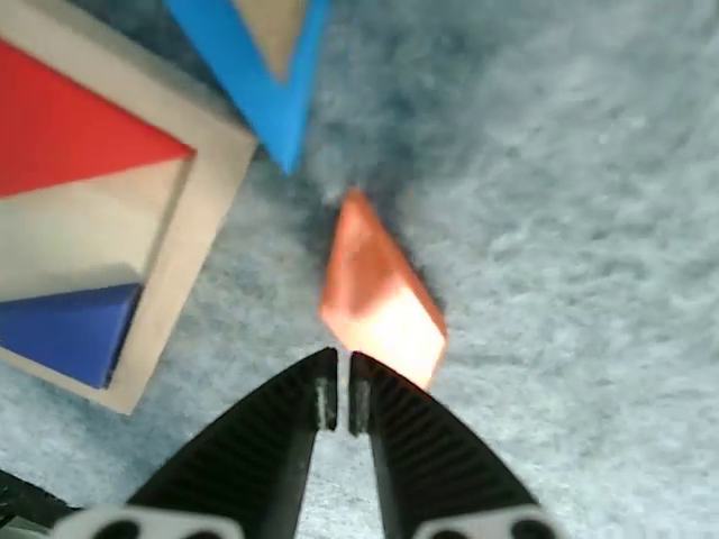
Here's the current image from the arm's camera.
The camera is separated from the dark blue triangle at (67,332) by 14.9 cm.
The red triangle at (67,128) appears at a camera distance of 10.8 cm.
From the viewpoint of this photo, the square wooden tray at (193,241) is 12.4 cm away.
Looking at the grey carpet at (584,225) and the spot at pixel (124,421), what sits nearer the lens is the grey carpet at (584,225).
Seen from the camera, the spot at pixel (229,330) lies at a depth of 15.4 cm.
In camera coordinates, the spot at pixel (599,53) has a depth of 9.3 cm.
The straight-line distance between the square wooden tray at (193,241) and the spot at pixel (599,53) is 9.6 cm.
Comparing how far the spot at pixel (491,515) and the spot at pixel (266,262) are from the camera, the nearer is the spot at pixel (491,515).
